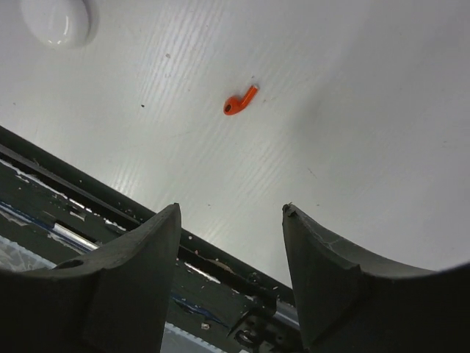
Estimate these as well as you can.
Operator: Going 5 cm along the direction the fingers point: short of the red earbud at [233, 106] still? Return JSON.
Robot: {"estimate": true}
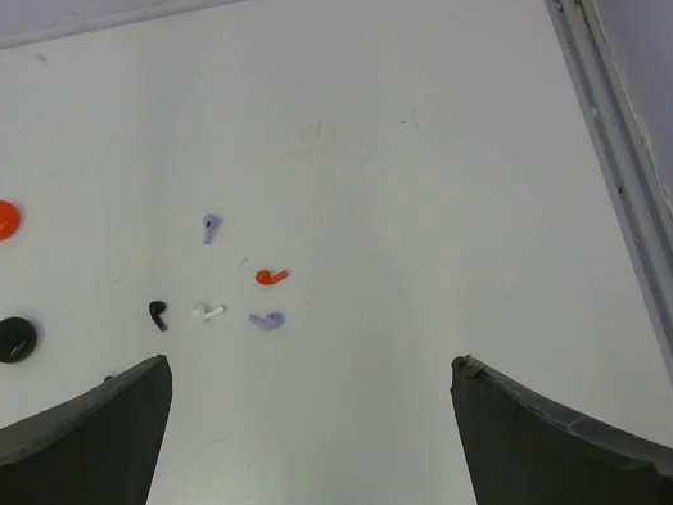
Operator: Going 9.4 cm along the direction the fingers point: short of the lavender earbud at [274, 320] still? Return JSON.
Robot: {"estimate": true}
